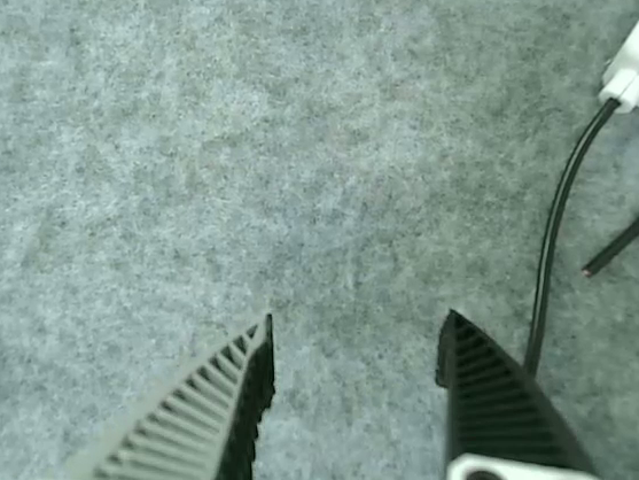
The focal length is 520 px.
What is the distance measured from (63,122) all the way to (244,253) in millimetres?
66

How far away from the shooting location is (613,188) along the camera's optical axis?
14.6cm

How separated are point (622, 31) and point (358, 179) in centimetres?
8.7

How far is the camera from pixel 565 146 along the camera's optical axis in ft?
0.48

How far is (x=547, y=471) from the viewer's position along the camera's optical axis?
75 mm

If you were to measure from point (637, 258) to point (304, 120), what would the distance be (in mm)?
100

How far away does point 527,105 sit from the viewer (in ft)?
0.49

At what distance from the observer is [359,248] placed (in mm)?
147

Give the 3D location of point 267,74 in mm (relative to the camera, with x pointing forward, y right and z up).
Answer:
(151, -15, 48)

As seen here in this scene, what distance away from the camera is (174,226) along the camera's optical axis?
14.9cm

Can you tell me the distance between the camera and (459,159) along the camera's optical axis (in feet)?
0.49

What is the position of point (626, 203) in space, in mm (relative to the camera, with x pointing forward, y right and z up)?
(145, 85, 10)

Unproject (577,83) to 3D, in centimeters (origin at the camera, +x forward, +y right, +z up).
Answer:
(14.8, 7.3, 4.4)

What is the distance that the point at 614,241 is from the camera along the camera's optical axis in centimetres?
14.2

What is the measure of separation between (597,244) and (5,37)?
18.1 centimetres

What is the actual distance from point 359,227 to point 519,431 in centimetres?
7.5

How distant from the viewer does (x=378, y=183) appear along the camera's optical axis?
0.487 ft
